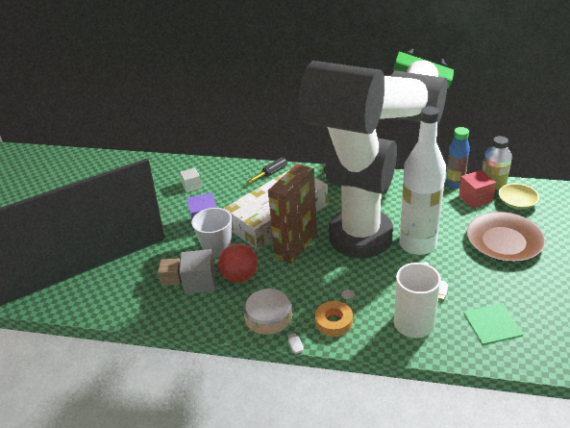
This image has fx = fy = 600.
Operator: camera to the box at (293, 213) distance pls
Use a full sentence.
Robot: The range from the camera to the box at (293, 213) is 113 centimeters.
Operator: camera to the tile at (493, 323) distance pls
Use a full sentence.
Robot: The range from the camera to the tile at (493, 323) is 103 centimeters.
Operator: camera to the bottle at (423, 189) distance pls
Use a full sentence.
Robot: The range from the camera to the bottle at (423, 189) is 109 centimeters.
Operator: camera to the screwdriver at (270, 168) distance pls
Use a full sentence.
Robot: The range from the camera to the screwdriver at (270, 168) is 142 centimeters.
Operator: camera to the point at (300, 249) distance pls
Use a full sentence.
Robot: The range from the camera to the point at (300, 249) is 120 centimeters.
